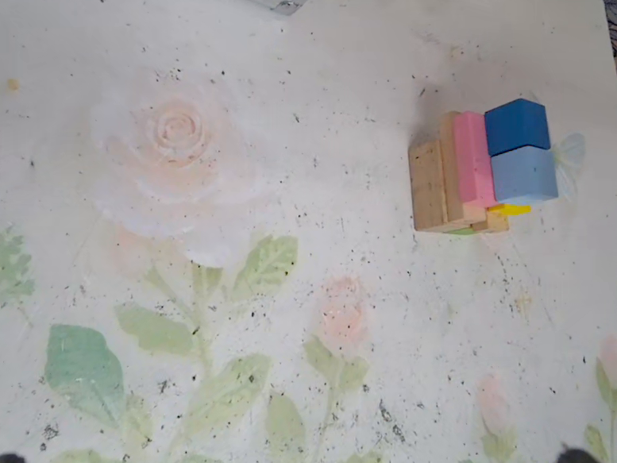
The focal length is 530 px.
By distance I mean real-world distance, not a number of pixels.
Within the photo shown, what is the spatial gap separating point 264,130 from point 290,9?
84mm

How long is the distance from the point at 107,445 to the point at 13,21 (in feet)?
0.667

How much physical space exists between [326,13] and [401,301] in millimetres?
204

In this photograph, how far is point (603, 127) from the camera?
61.0 cm

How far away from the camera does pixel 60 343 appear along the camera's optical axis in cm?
25.9

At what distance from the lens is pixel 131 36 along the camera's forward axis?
298mm

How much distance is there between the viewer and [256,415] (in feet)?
1.029

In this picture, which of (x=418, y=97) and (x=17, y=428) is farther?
(x=418, y=97)

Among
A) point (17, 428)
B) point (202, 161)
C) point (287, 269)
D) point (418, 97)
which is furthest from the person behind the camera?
point (418, 97)

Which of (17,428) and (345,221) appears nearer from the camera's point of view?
(17,428)

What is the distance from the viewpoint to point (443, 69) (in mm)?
457

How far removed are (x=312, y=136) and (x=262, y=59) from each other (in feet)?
0.193

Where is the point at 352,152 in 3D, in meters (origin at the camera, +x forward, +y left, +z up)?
(0.383, -0.030, 0.055)

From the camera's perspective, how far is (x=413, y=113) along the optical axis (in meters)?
0.427

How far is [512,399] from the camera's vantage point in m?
0.445

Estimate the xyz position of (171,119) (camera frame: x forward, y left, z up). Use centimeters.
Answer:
(30.5, 8.0, 6.2)

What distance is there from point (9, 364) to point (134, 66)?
0.157 meters

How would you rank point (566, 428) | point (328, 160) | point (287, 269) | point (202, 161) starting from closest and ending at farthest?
point (202, 161) → point (287, 269) → point (328, 160) → point (566, 428)

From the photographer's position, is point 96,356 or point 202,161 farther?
point 202,161

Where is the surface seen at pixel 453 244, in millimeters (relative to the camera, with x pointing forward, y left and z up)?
(432, -114, -7)

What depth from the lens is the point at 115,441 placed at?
0.879ft

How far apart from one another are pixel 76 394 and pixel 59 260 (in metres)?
0.060

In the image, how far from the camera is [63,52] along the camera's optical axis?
0.901 ft
